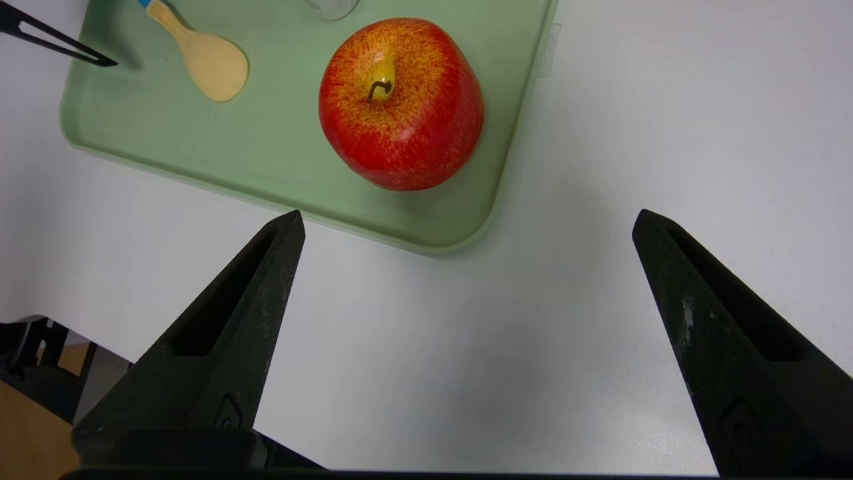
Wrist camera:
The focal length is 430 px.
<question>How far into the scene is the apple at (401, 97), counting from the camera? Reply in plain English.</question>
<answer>Its depth is about 18.4 centimeters.</answer>
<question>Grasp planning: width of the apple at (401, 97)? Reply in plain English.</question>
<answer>It's about 7.1 centimeters across.</answer>
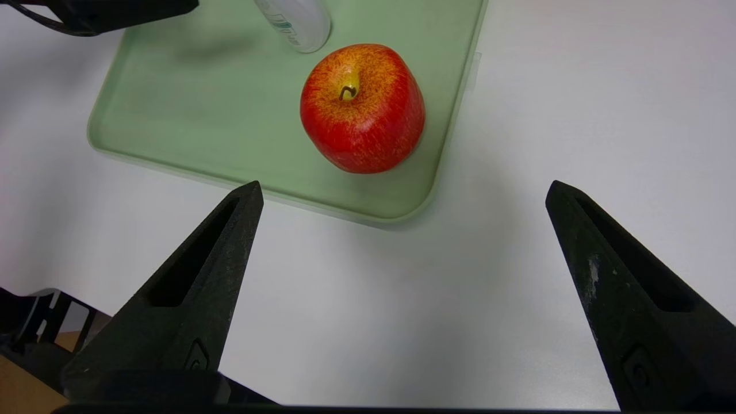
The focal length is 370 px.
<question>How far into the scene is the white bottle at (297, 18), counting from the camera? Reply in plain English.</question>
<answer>Its depth is about 28.6 centimeters.</answer>
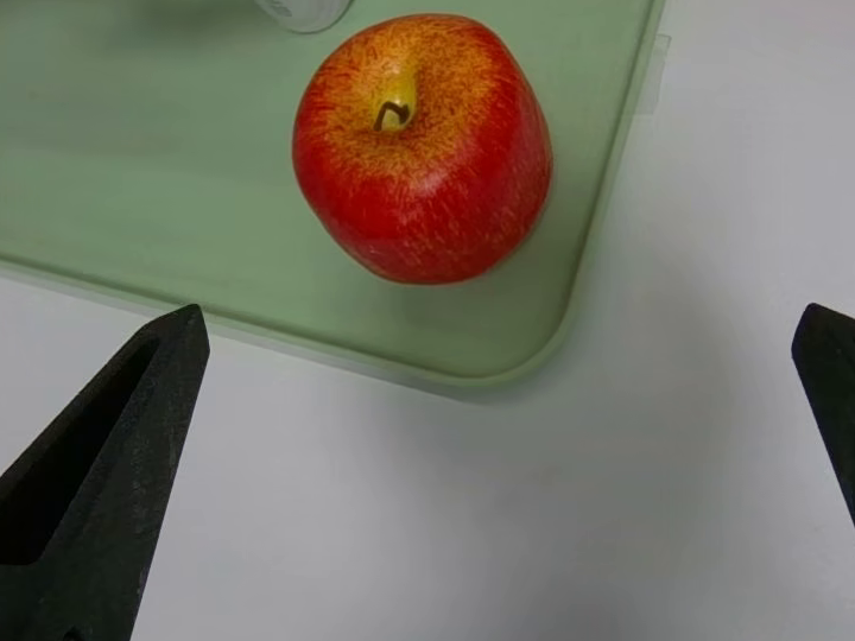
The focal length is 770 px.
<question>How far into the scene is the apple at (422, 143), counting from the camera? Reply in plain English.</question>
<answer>Its depth is about 20.9 centimeters.</answer>
